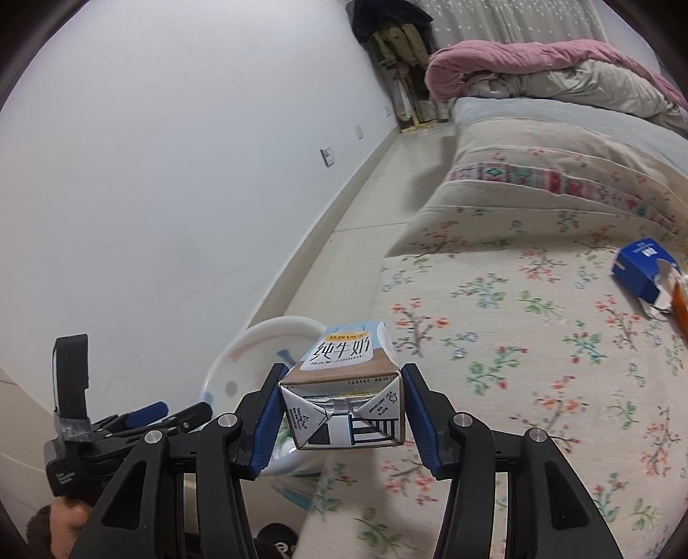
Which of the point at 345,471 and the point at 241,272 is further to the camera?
the point at 241,272

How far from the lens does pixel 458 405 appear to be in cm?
16.4

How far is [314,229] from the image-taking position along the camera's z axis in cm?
98.0

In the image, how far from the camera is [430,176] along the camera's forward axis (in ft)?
3.915

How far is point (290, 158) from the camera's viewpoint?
855 mm

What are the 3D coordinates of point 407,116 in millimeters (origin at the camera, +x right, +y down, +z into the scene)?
(584, -1743, 1990)

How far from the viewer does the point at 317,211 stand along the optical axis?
1.013 meters

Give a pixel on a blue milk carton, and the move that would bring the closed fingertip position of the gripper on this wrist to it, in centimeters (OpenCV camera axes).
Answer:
[344,387], offset (-0.2, -0.5, -3.3)

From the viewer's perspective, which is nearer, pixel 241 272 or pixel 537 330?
pixel 537 330

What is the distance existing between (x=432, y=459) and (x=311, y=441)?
51mm

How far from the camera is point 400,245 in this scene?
298mm

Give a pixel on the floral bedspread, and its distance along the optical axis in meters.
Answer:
[516, 344], 0.176 meters

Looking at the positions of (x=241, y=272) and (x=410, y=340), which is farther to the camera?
(x=241, y=272)

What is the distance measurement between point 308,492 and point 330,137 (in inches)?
52.11

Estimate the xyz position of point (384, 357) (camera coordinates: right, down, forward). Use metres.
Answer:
(0.017, 0.024, 0.112)

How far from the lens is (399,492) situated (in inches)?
5.39

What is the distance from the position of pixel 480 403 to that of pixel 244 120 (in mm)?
908

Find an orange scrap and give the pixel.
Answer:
[679,305]

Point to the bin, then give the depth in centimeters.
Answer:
(253, 344), 33.0 centimeters

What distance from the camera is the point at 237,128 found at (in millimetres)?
631

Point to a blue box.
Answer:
[641, 266]

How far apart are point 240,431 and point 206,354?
611mm
